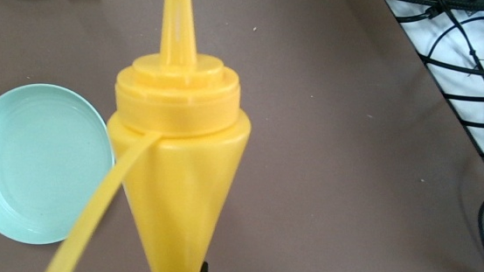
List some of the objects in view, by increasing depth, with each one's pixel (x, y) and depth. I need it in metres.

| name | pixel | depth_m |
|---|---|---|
| black cable | [426, 59] | 0.404 |
| black cable | [403, 19] | 0.405 |

